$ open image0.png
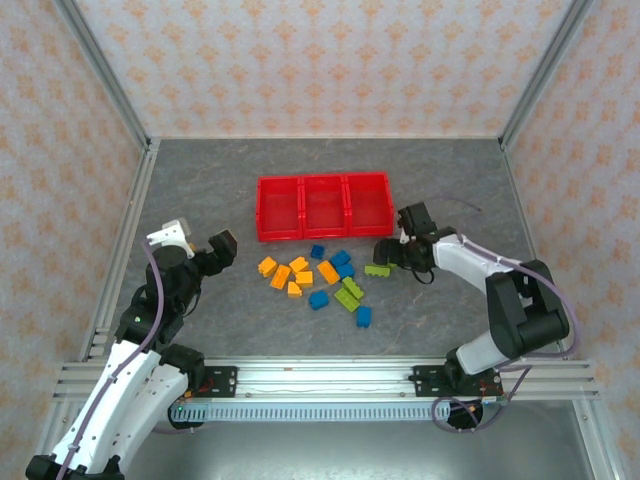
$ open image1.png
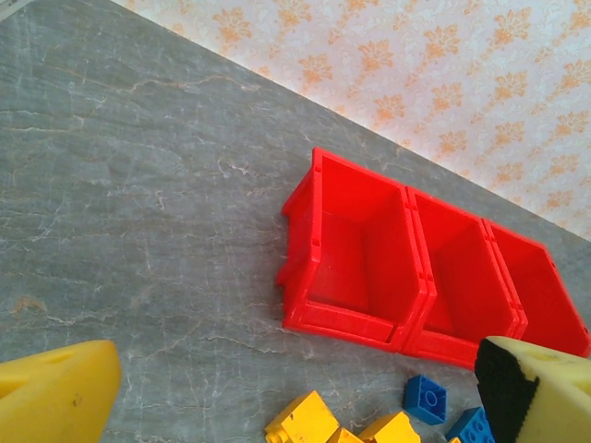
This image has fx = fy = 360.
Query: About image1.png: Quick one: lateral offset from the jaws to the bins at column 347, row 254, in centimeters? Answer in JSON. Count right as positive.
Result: {"right_cm": 6.0}
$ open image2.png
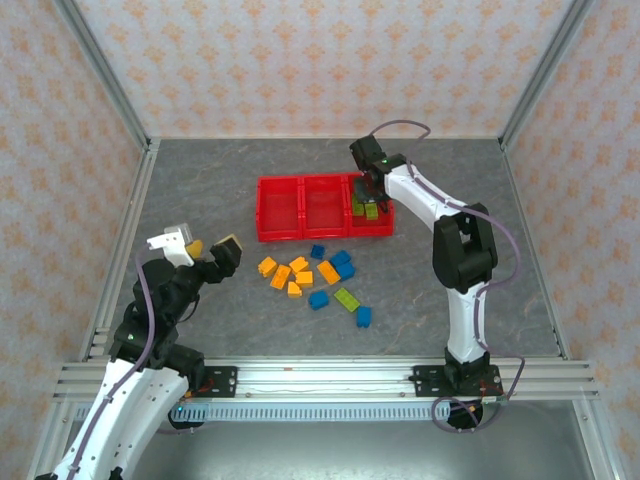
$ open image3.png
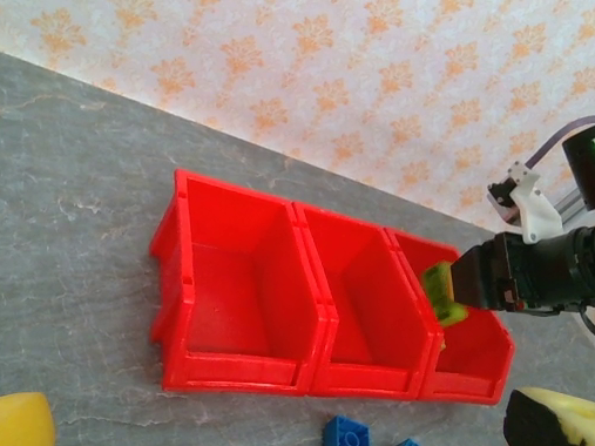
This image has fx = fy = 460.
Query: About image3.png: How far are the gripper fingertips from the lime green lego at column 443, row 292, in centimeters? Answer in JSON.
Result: {"estimate_cm": 41.7}
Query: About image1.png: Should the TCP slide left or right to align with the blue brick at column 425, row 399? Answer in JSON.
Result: {"estimate": "right"}
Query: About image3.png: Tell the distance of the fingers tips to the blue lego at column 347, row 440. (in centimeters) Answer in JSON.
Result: {"estimate_cm": 31.7}
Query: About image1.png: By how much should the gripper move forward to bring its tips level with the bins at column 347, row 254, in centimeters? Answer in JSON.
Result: {"estimate_cm": 29.5}
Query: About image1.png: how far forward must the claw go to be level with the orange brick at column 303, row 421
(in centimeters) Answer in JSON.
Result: {"estimate_cm": 10.5}
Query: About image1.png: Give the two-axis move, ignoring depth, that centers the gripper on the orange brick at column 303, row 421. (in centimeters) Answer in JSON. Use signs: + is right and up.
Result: {"right_cm": 0.6, "up_cm": -17.4}
